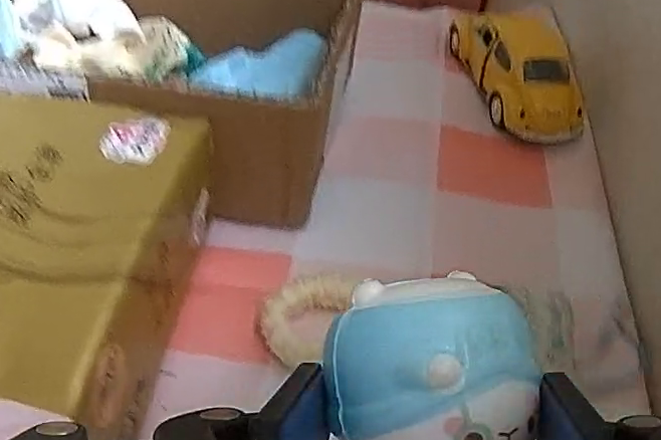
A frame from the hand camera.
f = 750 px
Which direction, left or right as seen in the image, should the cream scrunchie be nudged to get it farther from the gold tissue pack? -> right
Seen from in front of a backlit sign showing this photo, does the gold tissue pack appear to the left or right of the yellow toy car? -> left
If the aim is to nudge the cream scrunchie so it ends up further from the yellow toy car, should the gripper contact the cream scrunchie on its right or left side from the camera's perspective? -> right
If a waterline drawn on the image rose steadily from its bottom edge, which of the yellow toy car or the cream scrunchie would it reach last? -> the yellow toy car
